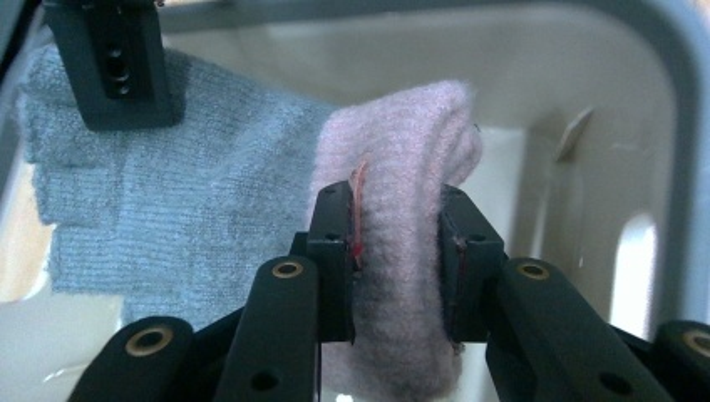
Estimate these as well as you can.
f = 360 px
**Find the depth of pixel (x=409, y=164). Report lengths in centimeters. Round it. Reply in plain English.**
From the lens, pixel (x=409, y=164) is about 9 cm away.

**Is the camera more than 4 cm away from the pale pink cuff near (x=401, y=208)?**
yes

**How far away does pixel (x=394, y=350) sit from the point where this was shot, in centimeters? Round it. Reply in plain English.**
The image puts pixel (x=394, y=350) at a depth of 9 cm.

